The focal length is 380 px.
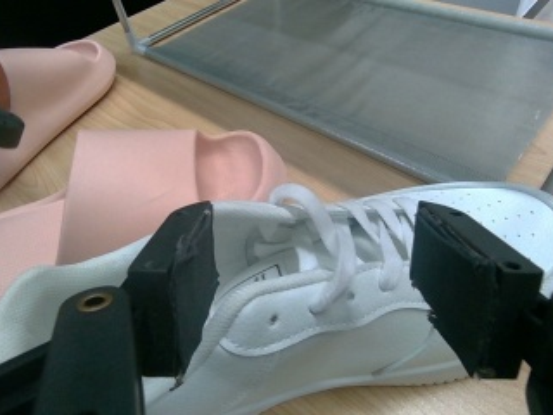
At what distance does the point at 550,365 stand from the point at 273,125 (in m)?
0.307

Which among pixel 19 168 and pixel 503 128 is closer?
pixel 503 128

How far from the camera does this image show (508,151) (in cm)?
28.7

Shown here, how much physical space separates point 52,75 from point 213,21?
231mm

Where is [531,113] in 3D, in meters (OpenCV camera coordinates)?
(0.215, -0.079, 0.311)

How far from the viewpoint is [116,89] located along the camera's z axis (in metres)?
0.429

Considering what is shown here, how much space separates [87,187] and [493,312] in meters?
0.206

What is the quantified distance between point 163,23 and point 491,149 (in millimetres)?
463

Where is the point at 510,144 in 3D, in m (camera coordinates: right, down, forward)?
(0.184, -0.049, 0.291)

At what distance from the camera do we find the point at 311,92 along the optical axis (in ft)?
1.219

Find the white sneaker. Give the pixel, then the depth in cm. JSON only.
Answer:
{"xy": [400, 286], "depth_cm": 14.3}

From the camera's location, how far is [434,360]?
164mm

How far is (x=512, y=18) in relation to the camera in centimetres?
40.9

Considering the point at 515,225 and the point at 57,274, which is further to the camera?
the point at 515,225

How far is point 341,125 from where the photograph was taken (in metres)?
0.332

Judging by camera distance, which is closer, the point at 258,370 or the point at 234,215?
the point at 258,370

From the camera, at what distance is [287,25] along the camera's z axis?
1.555ft

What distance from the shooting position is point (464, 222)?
0.287 feet
